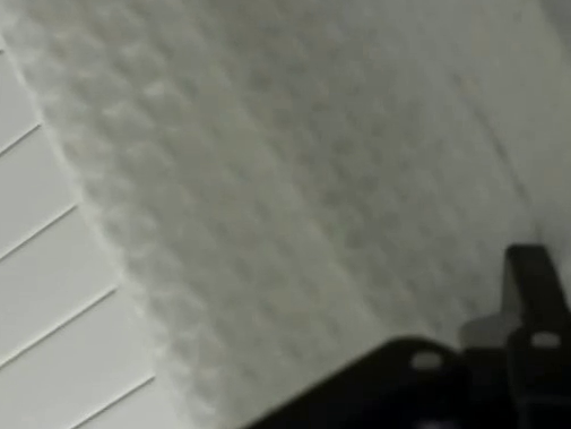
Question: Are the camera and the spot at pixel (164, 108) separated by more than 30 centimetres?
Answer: No.

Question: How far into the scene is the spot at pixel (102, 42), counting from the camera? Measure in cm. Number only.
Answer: 21.3

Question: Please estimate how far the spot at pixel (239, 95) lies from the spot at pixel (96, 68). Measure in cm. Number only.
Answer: 3.5

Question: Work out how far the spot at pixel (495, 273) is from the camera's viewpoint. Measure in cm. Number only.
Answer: 18.1

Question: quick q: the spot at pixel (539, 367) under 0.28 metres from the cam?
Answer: Yes.

